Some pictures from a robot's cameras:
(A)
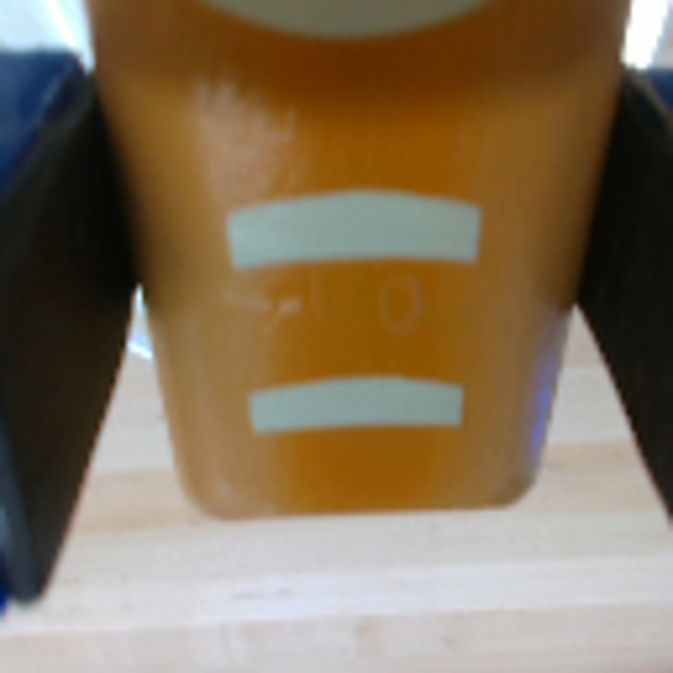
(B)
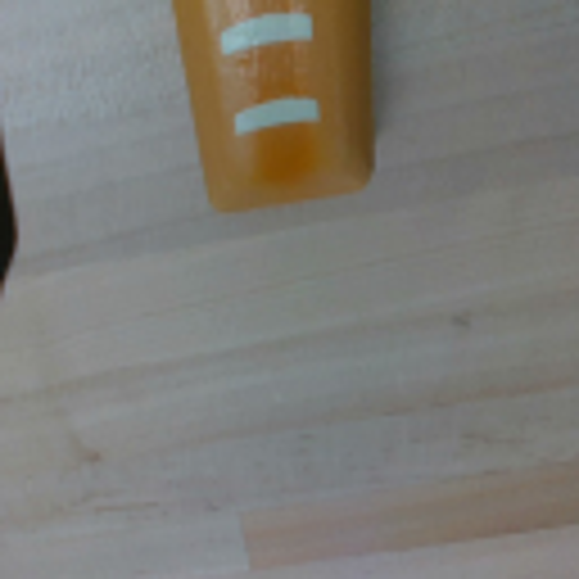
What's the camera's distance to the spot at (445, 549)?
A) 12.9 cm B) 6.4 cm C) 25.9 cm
C) 25.9 cm

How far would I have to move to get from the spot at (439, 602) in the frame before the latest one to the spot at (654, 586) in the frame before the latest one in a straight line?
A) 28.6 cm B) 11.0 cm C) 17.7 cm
B) 11.0 cm

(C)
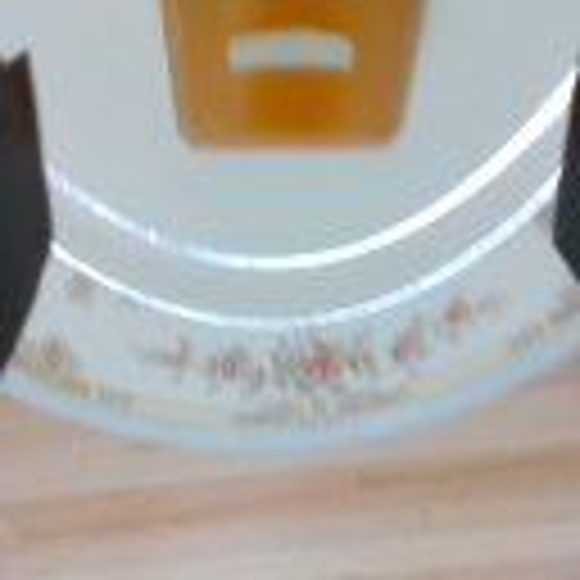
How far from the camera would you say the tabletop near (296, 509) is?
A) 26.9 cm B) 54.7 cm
A) 26.9 cm

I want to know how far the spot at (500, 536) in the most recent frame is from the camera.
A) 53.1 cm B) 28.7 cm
B) 28.7 cm

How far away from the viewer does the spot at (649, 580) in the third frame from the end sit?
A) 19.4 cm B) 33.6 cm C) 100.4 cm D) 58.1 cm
B) 33.6 cm

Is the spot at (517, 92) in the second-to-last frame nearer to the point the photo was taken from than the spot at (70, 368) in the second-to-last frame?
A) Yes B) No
A) Yes

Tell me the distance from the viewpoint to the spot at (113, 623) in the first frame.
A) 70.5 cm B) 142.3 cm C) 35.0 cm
C) 35.0 cm

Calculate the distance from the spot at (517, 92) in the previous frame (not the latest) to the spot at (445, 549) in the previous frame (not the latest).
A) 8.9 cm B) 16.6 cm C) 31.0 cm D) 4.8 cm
B) 16.6 cm

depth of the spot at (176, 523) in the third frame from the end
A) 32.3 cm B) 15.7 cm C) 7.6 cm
A) 32.3 cm

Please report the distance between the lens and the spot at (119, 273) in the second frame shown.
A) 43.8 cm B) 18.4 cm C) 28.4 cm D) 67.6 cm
B) 18.4 cm

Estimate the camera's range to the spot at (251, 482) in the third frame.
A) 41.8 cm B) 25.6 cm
B) 25.6 cm

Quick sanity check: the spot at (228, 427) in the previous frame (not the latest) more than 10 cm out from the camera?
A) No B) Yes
B) Yes

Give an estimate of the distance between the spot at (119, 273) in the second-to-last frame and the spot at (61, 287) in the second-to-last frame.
2.0 cm.

